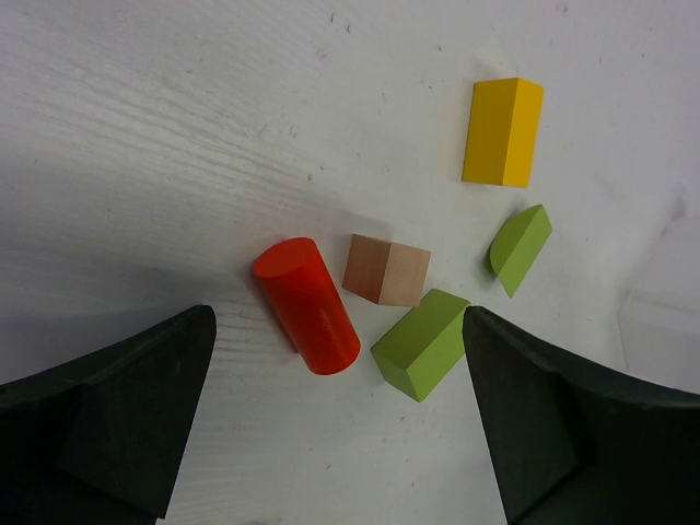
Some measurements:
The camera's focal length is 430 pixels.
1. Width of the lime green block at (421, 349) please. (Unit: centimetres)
3.3
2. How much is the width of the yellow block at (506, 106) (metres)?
0.033
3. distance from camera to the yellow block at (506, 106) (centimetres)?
20.0
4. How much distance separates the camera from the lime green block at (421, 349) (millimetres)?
196
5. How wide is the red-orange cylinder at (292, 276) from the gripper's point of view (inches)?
0.9
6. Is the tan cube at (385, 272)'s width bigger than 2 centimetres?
Yes
